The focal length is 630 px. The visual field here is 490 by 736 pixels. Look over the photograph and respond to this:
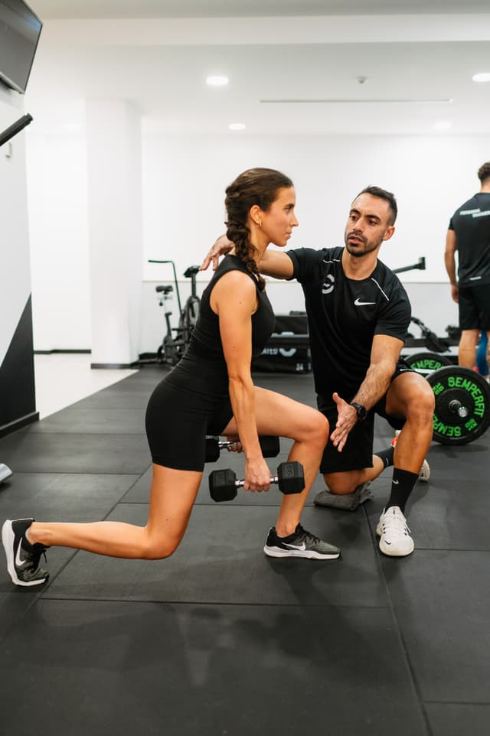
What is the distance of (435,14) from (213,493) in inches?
182

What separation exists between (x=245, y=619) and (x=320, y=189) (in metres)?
7.25

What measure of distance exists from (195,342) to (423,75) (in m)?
4.96

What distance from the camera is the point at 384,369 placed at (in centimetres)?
213

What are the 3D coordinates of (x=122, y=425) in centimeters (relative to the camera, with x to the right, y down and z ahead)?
(-80, 37, 406)

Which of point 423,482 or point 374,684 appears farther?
point 423,482

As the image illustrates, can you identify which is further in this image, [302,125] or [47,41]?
[302,125]

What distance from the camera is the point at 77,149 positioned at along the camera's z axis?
8.09 metres

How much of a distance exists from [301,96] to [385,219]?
4539mm

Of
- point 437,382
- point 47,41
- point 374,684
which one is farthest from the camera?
point 47,41

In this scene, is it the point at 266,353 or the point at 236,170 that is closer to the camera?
the point at 266,353

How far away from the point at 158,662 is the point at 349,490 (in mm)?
1225

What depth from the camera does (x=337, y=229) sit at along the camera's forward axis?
8.22 metres

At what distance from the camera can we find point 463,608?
1.68m

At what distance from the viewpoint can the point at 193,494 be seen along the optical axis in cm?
169

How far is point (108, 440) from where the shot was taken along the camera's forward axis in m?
3.65

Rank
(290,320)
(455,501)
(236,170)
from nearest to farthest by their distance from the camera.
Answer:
(455,501)
(290,320)
(236,170)

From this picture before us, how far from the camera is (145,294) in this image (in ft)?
24.0

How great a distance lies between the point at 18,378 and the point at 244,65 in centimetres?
333

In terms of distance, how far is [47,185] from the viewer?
8117 mm

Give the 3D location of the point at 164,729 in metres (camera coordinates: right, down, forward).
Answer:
(-0.16, 0.70, 1.21)

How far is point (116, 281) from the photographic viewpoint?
6758 mm

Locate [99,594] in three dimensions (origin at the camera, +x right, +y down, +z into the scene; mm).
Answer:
(-407, 633, 1749)
